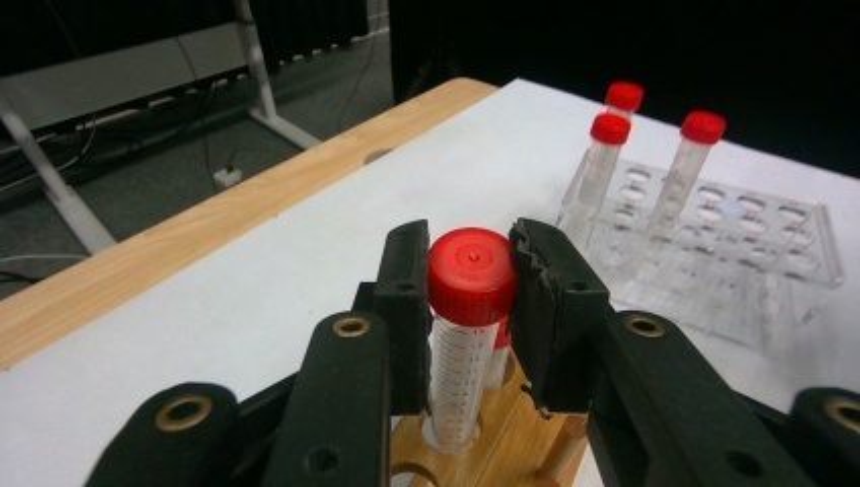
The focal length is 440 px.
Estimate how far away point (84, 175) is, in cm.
152.8
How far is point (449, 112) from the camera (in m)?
0.580
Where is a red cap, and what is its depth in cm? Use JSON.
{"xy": [702, 126], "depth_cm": 24.9}
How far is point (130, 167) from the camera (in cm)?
157.7
